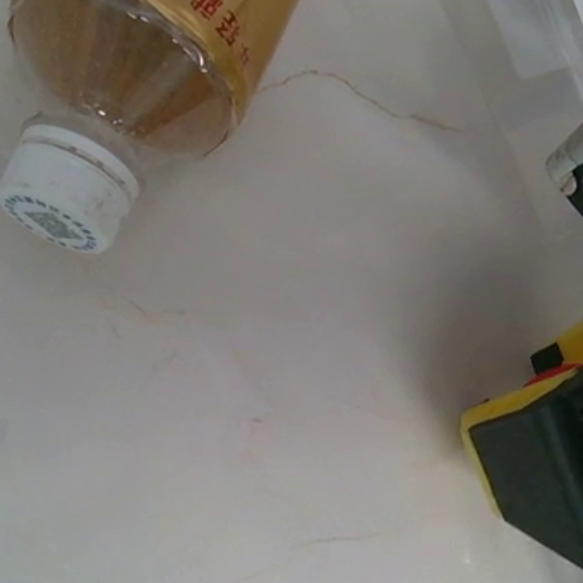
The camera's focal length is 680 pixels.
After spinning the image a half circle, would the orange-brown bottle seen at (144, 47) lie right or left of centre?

Right

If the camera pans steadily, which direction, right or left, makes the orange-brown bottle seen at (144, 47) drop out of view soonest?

Right

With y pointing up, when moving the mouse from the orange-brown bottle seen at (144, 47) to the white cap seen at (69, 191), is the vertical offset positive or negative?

Negative

